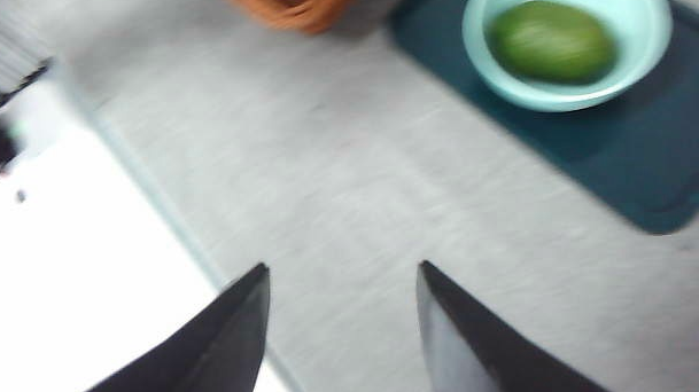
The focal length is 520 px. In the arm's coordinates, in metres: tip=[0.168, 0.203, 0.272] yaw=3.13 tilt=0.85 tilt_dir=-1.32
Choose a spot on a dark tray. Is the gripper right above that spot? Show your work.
Dark tray: at (631, 146)
Going straight down, the gripper lands at: (443, 360)
Offset right in the image: about 0.139 m
Offset up in the image: about 0.139 m
Image right, in the arm's axes = (cos(yaw), sin(yaw)) = (cos(3.13), sin(3.13)) = (-1.000, 0.012)
Image up, in the arm's axes = (-sin(yaw), cos(yaw)) = (-0.012, -1.000)
Move = offset right * image right + offset up * image up = 0.139 * (-1.000, 0.012) + 0.139 * (-0.012, -1.000) = (-0.141, -0.137) m
Goal = tip + move = (0.168, 0.203) + (-0.141, -0.137) = (0.027, 0.066) m
Distance to move = sqrt((-0.141)^2 + (-0.137)^2) = 0.197 m
Lined up (within 0.02 m)? 0.197 >= 0.02, so no
